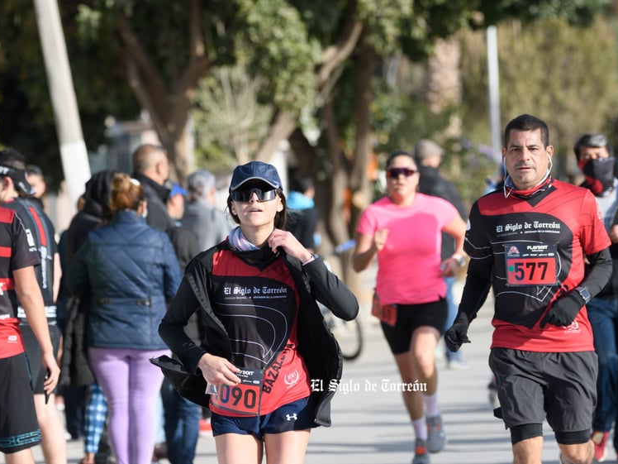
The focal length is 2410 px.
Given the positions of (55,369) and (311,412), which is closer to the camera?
(311,412)

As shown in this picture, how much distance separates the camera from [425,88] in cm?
5457

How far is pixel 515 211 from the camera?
11.2 m

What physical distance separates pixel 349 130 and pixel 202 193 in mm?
23855

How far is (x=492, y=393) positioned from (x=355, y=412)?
1653 millimetres

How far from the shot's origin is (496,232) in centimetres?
1136

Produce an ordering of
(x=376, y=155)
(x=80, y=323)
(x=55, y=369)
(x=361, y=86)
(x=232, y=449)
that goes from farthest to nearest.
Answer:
(x=376, y=155)
(x=361, y=86)
(x=80, y=323)
(x=55, y=369)
(x=232, y=449)

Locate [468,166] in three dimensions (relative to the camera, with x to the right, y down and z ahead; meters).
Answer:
(3.01, -1.24, 45.73)

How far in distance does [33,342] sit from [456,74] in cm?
4203

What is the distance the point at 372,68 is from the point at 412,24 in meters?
3.41

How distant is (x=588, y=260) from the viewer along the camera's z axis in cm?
1151

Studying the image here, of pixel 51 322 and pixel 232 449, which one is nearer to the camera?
pixel 232 449

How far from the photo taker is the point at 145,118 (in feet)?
253

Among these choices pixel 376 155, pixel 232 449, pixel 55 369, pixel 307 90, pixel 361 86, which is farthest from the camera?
pixel 376 155

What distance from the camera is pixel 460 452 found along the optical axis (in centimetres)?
1683

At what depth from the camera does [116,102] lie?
123ft

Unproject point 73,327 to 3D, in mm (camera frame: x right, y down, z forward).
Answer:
(-1436, 578, 14682)

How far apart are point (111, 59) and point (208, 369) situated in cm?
2566

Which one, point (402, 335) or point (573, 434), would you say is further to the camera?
point (402, 335)

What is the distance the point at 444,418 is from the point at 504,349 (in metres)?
8.54

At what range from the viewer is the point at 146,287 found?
46.8 feet

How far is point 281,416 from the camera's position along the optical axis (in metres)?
9.76

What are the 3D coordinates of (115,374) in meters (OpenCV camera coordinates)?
(-1.14, 0.84, 14.25)
